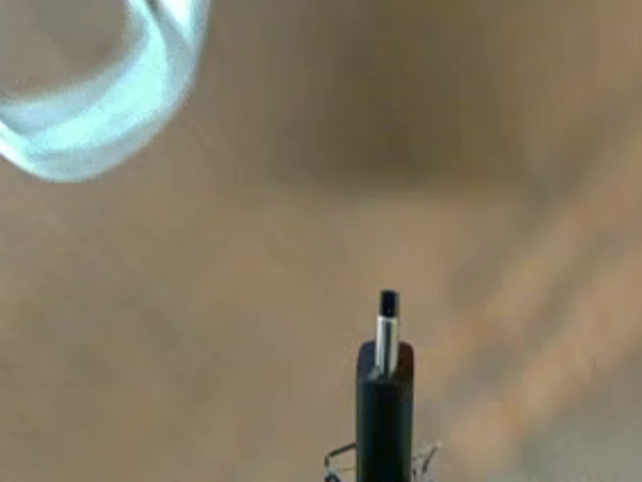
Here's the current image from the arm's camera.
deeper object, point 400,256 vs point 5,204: point 5,204
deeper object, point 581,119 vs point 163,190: point 163,190
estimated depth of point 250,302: 22.2 cm
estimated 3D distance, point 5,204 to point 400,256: 13.2 cm
